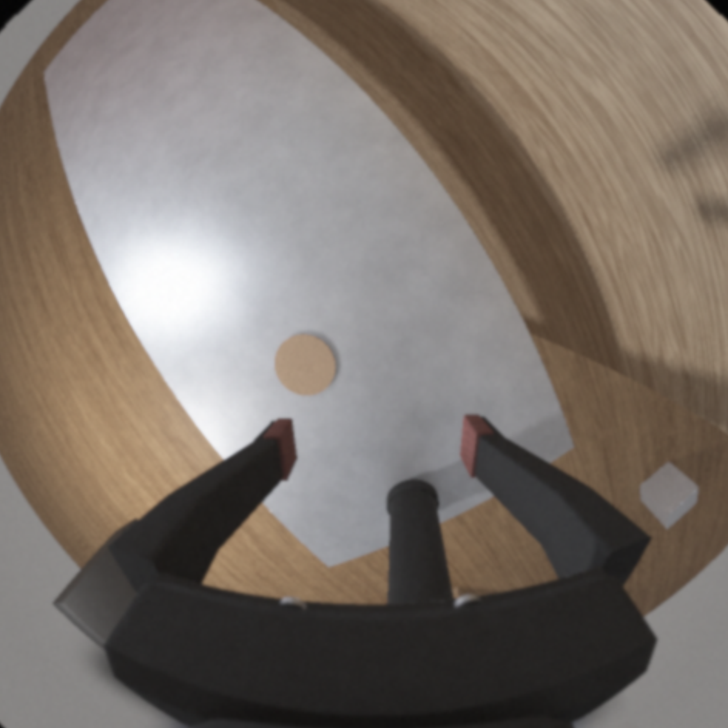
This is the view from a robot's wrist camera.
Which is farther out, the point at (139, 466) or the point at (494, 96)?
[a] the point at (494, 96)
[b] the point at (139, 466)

b

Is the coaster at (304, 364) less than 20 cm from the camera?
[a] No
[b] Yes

a

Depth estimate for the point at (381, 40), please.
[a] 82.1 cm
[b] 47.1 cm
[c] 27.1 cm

b

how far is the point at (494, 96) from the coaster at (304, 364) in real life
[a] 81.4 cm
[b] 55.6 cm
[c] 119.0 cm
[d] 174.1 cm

b

